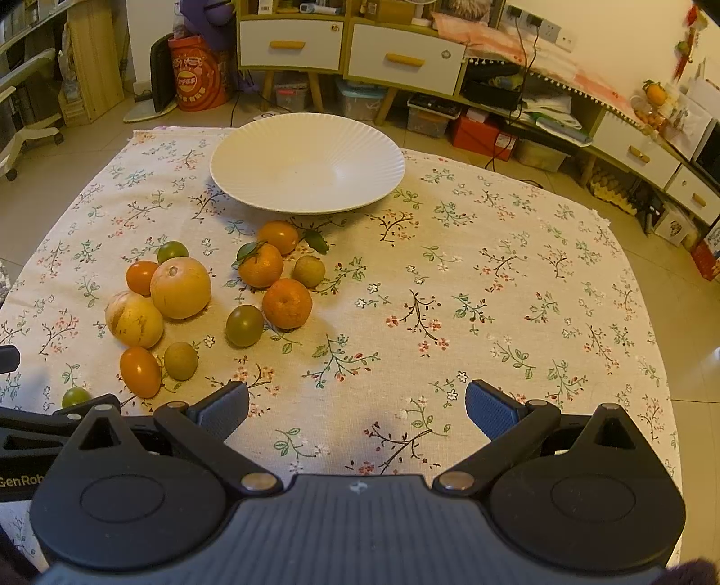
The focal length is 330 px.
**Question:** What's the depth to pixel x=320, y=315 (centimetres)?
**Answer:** about 26.9 cm

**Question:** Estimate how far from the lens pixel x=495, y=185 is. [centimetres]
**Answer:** about 40.6 cm

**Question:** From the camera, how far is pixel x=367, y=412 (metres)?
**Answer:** about 0.222 m

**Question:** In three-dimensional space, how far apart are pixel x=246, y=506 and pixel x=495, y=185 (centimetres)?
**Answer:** about 45.9 cm

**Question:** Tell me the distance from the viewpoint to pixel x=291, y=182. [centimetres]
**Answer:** about 35.2 cm

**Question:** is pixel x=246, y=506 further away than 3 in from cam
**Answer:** no

